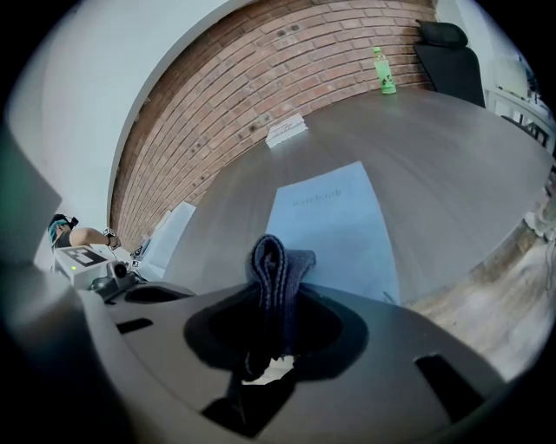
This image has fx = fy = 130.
In this photo, of the leaflet at (286, 131) and the point at (310, 216), the one closer to the camera is the point at (310, 216).
From the viewpoint of this photo, the notebook at (335, 225) is 5.7 inches away.
The distance between the camera and the point at (185, 264) comes out to 11.4 inches.
The scene depth at the cloth at (276, 259) is 3.9 inches.
Relative to the camera, the point at (162, 179) sits at a depth of 33.0 inches.
